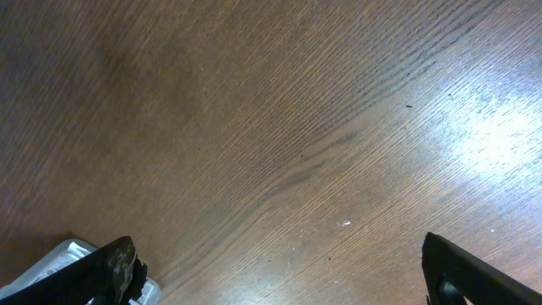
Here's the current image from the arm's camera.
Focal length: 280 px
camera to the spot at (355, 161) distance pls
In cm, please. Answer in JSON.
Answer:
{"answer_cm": 23.5}
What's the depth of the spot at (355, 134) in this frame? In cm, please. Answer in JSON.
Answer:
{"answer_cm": 22.7}
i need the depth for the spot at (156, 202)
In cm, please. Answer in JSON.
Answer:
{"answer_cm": 26.0}
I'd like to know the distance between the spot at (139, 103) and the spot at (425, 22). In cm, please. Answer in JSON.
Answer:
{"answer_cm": 22.6}
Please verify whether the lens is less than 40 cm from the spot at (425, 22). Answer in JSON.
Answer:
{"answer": true}
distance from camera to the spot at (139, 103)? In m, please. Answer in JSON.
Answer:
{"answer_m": 0.226}
